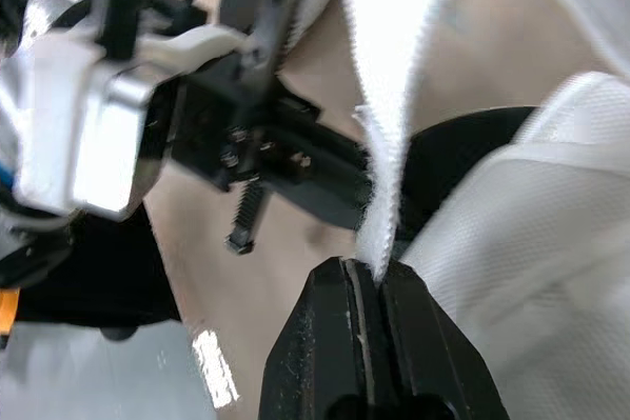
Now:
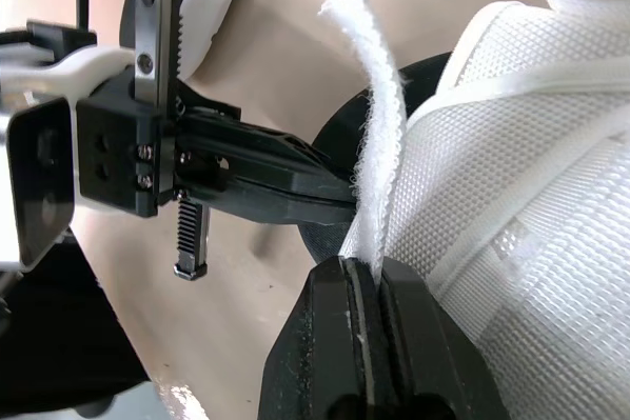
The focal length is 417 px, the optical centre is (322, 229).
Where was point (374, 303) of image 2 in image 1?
on the gripper
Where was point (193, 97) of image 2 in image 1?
[283, 90]
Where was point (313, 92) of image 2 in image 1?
hidden
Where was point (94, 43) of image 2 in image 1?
[204, 25]
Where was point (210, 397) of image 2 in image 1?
[237, 360]
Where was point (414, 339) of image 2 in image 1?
on the gripper
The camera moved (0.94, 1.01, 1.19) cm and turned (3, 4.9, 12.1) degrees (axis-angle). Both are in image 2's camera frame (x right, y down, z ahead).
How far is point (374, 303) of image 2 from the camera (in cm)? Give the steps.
Same point in image 1: it moves with the camera, so can't triangulate
Depth by eye ≈ 7.4 cm
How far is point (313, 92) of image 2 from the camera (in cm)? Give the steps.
Same point in image 1: hidden, so can't triangulate
Depth by eye ≈ 20.0 cm
